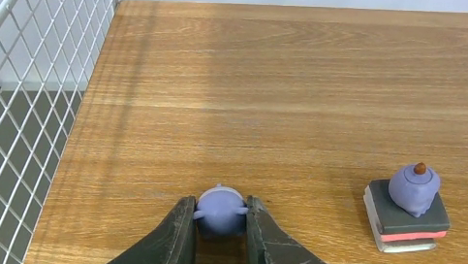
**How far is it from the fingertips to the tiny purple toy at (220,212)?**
Approx. 1.4cm.

